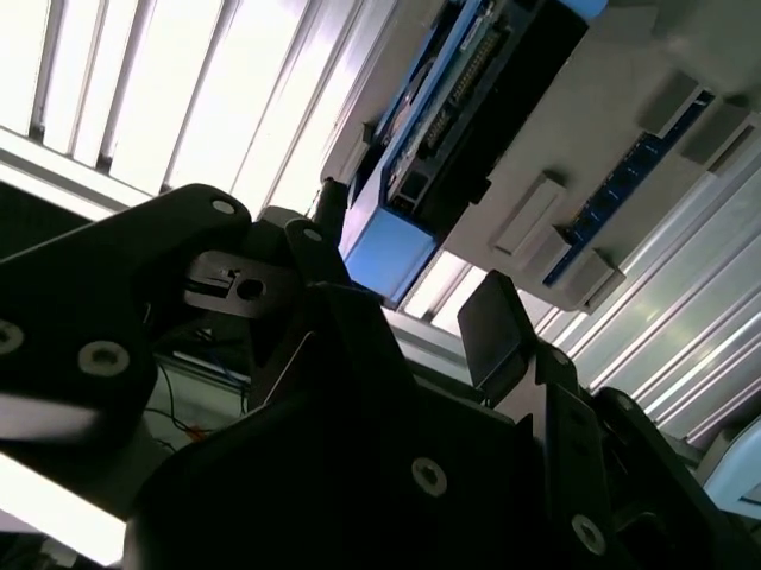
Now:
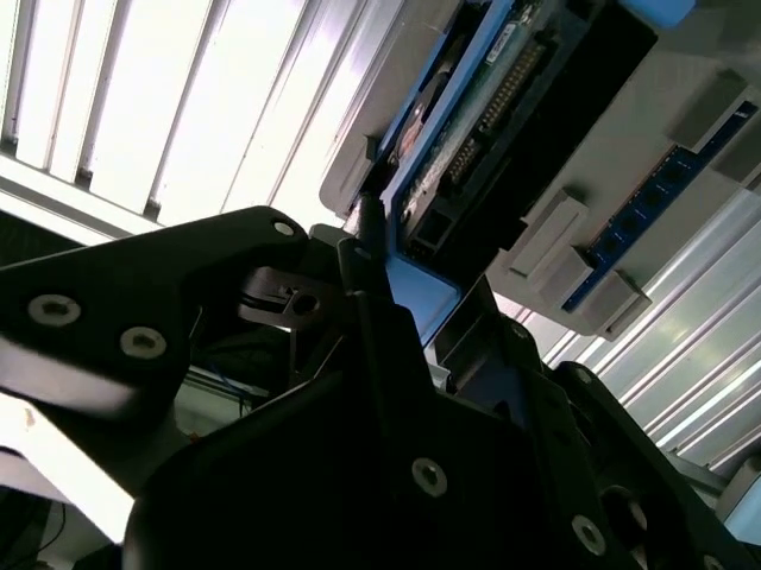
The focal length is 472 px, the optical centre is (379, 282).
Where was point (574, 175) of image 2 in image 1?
[553, 159]
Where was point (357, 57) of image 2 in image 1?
[354, 52]
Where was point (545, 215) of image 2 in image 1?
[527, 196]
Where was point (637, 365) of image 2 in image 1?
[617, 340]
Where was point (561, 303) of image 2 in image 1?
[542, 278]
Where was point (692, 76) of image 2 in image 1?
[657, 69]
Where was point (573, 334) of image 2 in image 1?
[557, 310]
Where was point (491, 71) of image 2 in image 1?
[463, 57]
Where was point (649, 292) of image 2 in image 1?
[626, 271]
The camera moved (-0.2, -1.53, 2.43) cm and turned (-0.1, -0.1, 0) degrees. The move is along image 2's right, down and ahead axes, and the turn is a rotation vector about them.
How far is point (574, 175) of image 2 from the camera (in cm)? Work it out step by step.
In image 1: (553, 159)
Lens distortion: small
With the camera's turn undone = (553, 159) rotated by (0.1, 0.1, 0) degrees = (554, 158)
Disparity in x = 554 − 574 = -20 px
Pixels from centre = 554 − 379 = 175 px
Depth = (focal length × move right − pixels from centre × move ahead) / disparity = (472 × (-0.2) − 175 × 2.43) / (-20) = (-94.4 − 425.25) / (-20) = -519.65 / (-20) = 26.0 cm
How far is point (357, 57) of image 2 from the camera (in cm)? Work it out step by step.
In image 1: (354, 52)
Lens distortion: small
With the camera's turn undone = (354, 52) rotated by (0.1, 0.1, 0) degrees = (355, 51)
Disparity in y = 51 − 57 = -6 px, too small to triangulate
Depth by eye ≈ 23.3 cm
